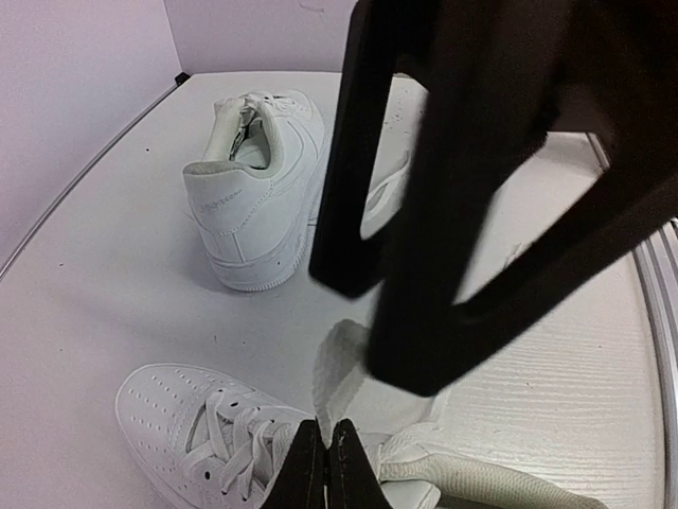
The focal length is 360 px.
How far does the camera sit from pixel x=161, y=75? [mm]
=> 611 mm
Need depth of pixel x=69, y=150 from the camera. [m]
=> 0.446 m
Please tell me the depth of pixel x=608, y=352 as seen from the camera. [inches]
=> 8.9 in
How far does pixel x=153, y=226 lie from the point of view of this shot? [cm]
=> 35.5 cm
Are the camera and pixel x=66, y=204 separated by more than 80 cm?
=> nope
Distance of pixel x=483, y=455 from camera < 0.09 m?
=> nope
